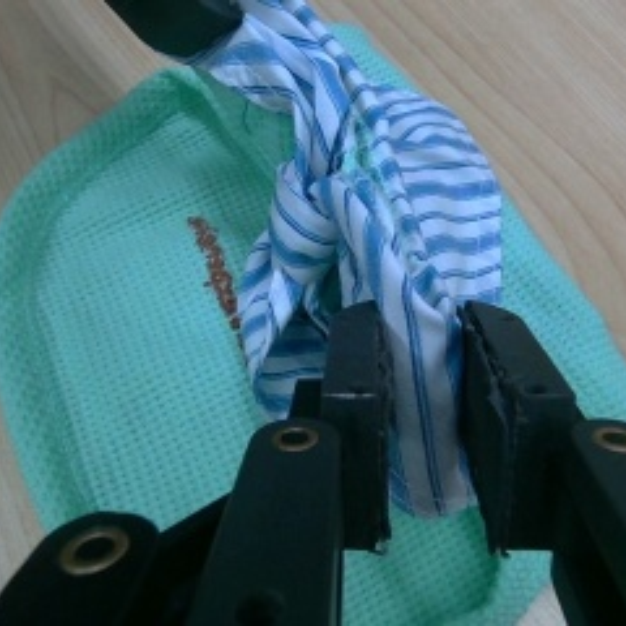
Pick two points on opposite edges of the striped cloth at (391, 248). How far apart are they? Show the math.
Physical span ~ 5.4 cm
Opposite edges: (244, 277), (500, 228)
Span in the image = sqrt((500 - 244)**2 + (277 - 228)**2) = 261 px
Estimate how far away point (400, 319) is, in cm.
9.1
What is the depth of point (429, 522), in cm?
14.3
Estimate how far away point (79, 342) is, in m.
0.159
